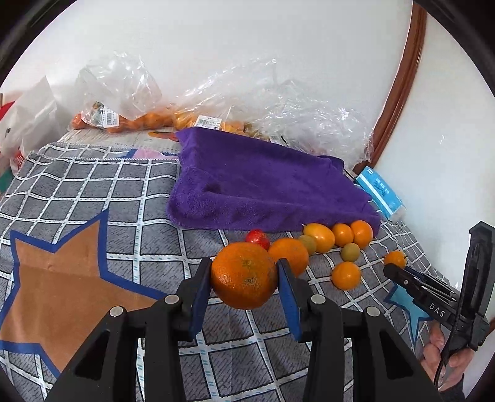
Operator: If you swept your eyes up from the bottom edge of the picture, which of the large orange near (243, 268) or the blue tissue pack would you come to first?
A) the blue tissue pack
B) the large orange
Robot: B) the large orange
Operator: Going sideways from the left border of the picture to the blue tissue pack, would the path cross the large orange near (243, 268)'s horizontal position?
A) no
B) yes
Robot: B) yes
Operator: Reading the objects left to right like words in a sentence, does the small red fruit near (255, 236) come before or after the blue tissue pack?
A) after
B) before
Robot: B) before
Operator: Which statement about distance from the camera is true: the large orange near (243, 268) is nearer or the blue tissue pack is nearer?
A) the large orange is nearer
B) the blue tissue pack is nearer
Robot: A) the large orange is nearer
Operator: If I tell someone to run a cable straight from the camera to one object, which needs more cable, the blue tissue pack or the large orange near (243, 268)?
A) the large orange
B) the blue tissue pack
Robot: B) the blue tissue pack
